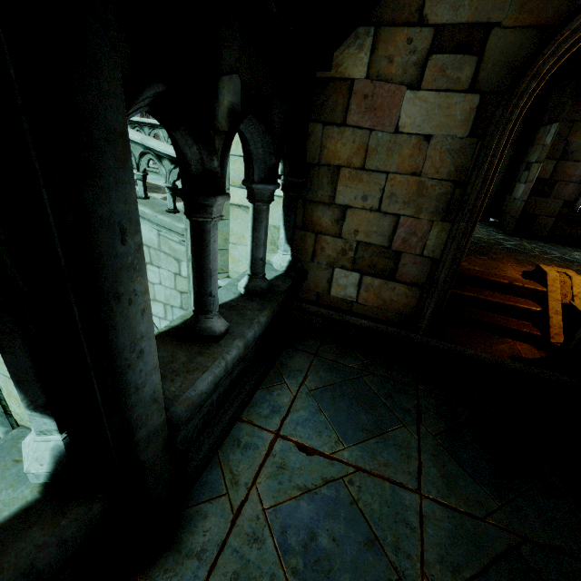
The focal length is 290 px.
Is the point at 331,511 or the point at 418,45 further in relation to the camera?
the point at 418,45

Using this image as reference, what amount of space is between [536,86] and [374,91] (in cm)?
154

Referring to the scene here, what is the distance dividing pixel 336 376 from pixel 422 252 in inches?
76.9

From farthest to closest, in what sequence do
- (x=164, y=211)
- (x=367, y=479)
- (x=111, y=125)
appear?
(x=164, y=211), (x=367, y=479), (x=111, y=125)

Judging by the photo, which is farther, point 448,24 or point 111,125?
point 448,24

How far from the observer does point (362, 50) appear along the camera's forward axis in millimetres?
3180

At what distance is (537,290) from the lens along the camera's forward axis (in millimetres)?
4414

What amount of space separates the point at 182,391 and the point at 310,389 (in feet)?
5.95

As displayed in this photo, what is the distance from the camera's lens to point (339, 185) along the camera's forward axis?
382 cm

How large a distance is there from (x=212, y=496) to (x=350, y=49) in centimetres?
461

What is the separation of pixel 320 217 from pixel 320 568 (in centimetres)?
360

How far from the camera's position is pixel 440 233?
3.62 meters

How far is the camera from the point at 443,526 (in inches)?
91.9

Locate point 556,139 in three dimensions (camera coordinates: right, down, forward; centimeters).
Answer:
(629, -358, 688)

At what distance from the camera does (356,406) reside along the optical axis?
132 inches

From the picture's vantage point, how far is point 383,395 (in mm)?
3535

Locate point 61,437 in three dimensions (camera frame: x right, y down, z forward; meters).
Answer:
(-1.13, 0.72, 1.44)

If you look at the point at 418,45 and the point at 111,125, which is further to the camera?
the point at 418,45

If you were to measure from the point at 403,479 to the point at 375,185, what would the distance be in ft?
10.5

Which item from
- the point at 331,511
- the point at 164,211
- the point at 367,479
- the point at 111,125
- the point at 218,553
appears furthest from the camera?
the point at 164,211

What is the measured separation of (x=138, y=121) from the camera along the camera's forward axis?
8359 mm

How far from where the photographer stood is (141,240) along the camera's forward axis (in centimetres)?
122

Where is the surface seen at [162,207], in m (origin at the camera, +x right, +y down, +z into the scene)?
(-2.46, -1.59, 5.57)
